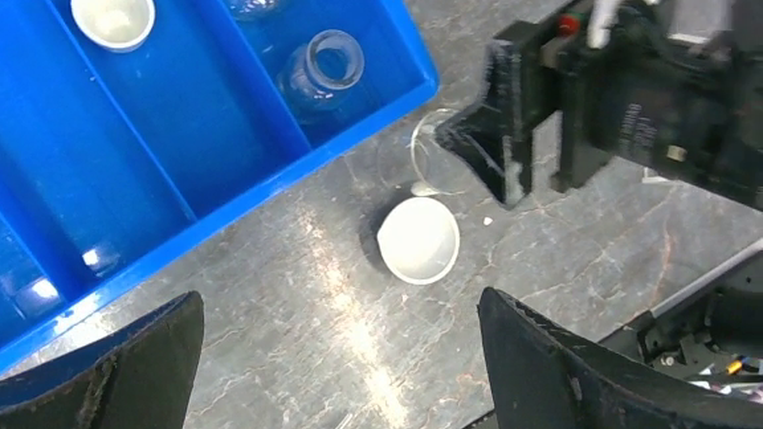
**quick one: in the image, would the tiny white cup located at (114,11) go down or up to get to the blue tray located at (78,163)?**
Down

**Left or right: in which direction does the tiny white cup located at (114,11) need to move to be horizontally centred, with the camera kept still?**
Right

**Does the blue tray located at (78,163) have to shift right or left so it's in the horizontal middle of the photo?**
Right

